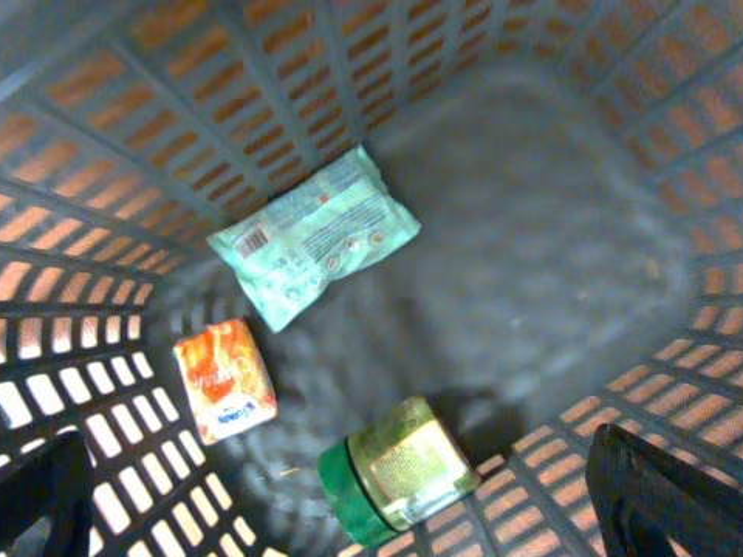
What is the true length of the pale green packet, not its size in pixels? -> 12.0 cm
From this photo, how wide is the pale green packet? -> 6.8 cm
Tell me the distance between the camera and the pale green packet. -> 34.2 cm
